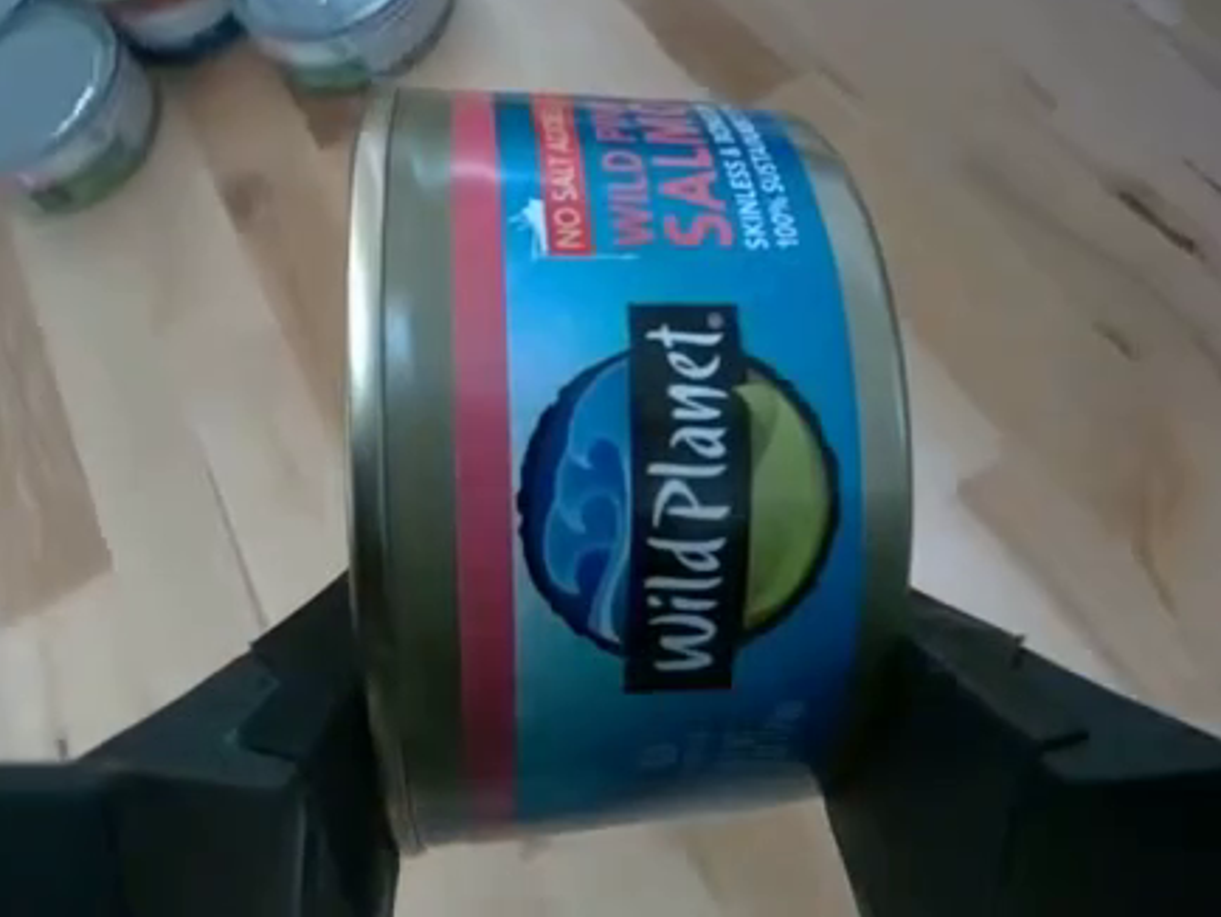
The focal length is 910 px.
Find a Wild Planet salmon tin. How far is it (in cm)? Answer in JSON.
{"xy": [634, 468], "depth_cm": 7.2}
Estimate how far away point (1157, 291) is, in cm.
26.7
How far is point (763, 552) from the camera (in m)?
0.073
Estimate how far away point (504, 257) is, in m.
0.074
